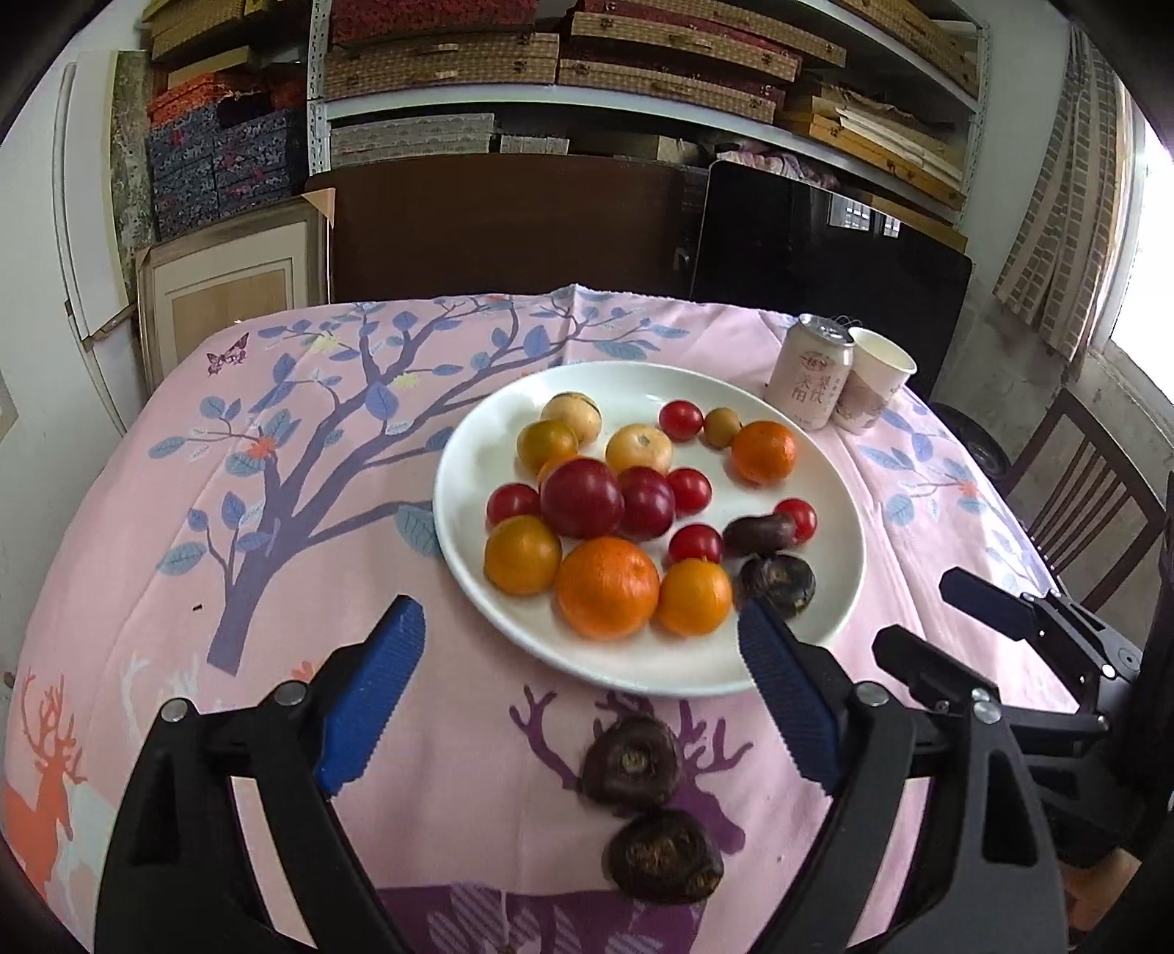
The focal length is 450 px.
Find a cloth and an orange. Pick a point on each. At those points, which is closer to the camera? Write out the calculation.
Cloth: pixel (258, 518), depth ≈ 23.7 cm
Orange: pixel (609, 584), depth ≈ 18.6 cm
Comparison: 18.6 < 23.7
Closer: orange
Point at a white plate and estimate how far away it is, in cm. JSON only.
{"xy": [629, 392], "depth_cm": 33.7}
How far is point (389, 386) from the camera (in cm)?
34.8
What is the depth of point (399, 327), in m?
0.404
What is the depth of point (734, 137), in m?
0.857
